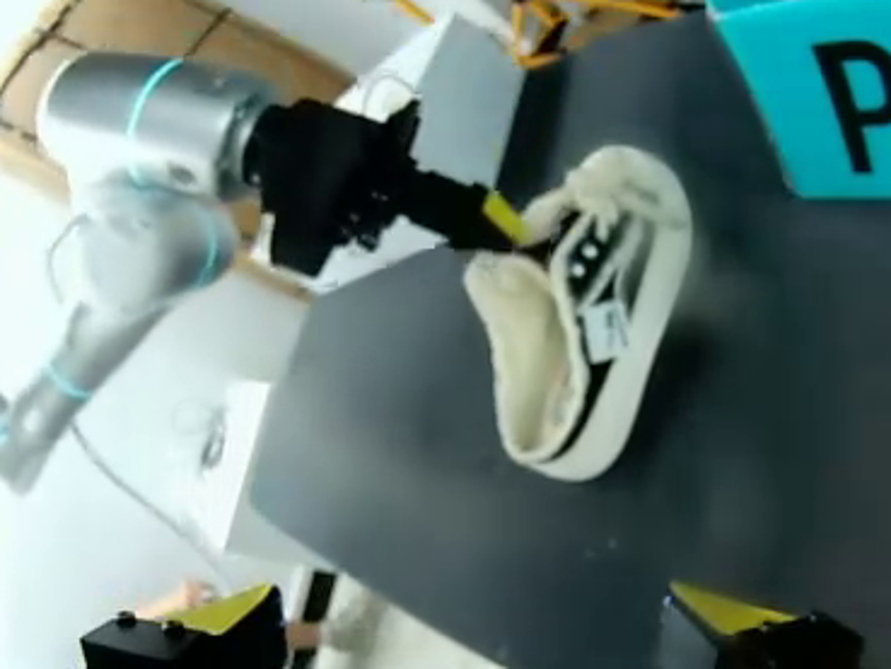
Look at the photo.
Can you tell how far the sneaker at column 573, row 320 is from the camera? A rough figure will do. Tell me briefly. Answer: Approximately 0.29 m.
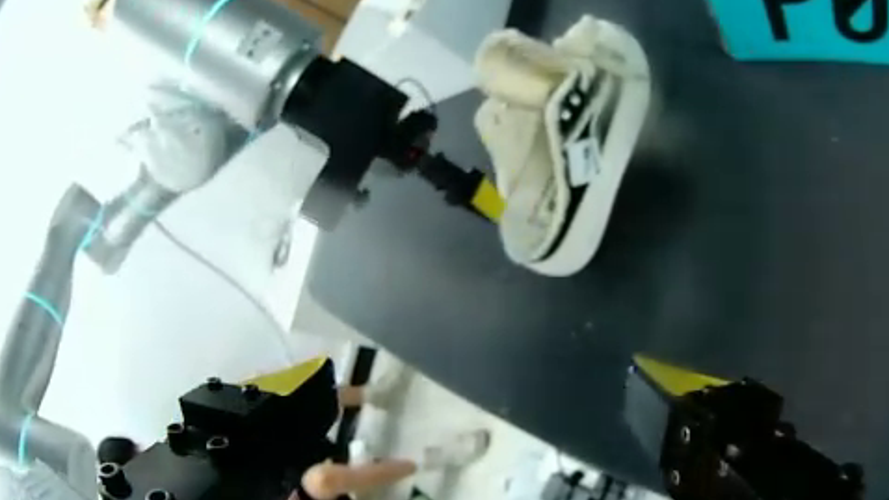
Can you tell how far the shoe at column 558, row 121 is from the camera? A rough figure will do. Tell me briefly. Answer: Approximately 0.28 m.
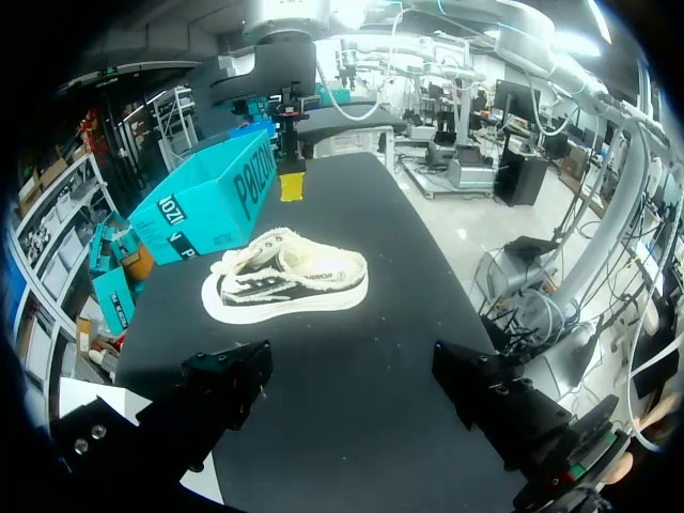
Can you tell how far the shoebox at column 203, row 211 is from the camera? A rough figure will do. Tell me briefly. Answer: Approximately 0.35 m.
